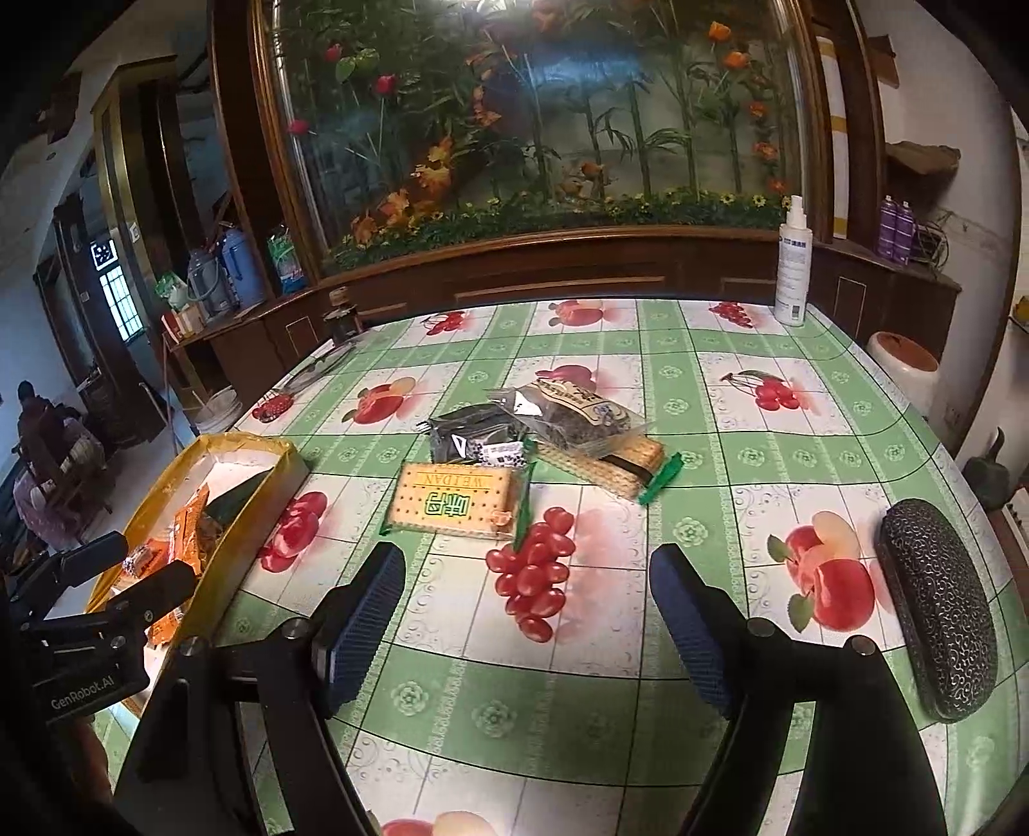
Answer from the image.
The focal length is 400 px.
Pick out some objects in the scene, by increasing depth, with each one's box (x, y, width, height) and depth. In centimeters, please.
biscuit packet: [527, 435, 155, 70], 25.4 cm
clear plastic snack bag: [489, 378, 158, 80], 25.4 cm
biscuit packet: [380, 462, 152, 81], 25.4 cm
white spray bottle: [774, 195, 39, 131], 34.8 cm
yellow cardboard box: [86, 432, 223, 217], 36.3 cm
blue thermos: [222, 227, 45, 82], 116.8 cm
white bucket: [194, 387, 50, 47], 152.1 cm

